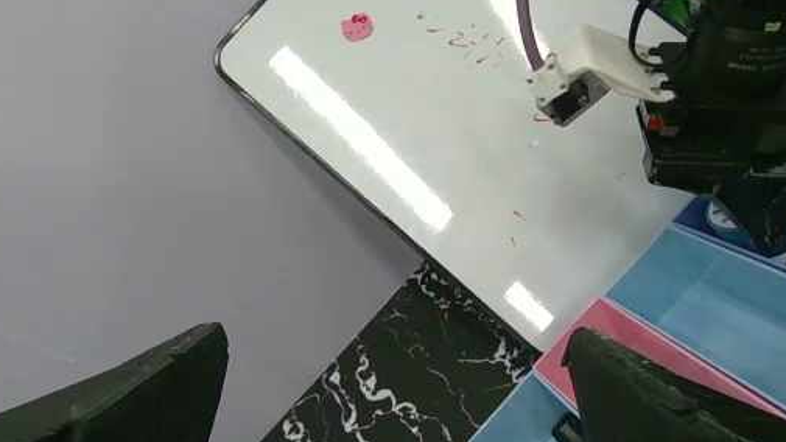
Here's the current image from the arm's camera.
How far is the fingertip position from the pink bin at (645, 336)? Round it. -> ~12 in
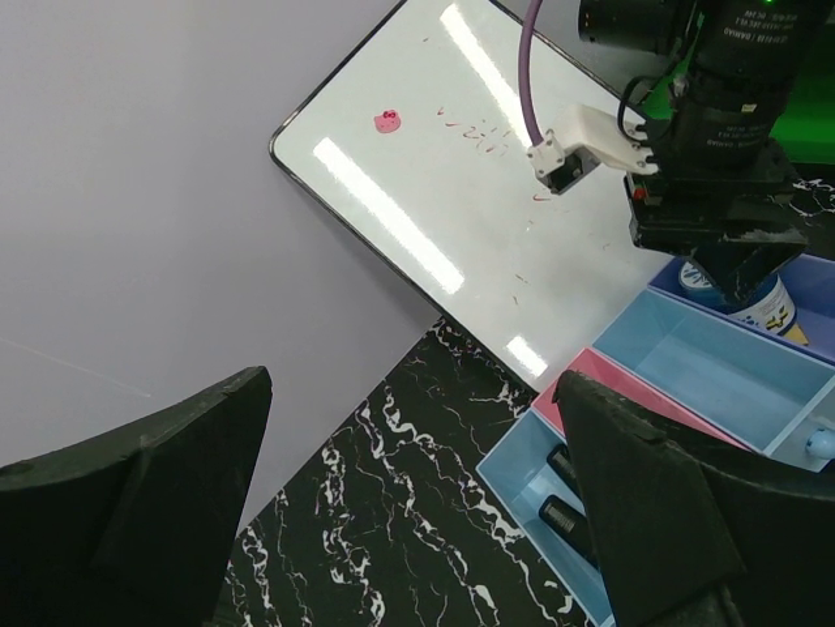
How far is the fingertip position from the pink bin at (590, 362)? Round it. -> ~14 in
